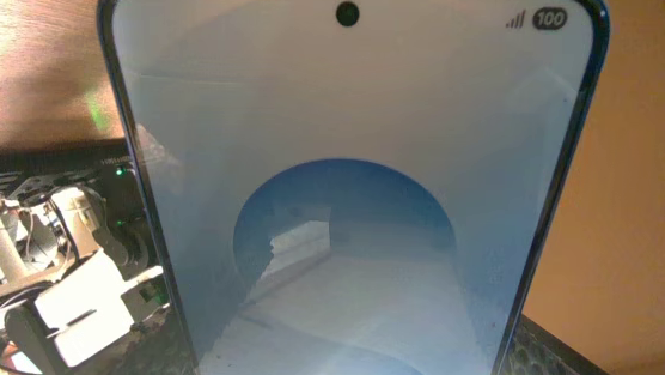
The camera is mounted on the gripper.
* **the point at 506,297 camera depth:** 8.4 cm.
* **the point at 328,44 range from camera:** 6.4 cm.
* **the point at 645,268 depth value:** 70.7 cm.
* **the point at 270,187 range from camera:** 7.7 cm.
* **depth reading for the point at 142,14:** 6.4 cm.
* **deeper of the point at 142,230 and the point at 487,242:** The point at 142,230.
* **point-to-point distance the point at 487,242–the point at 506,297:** 1.6 cm.
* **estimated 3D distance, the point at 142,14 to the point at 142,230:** 47.5 cm.
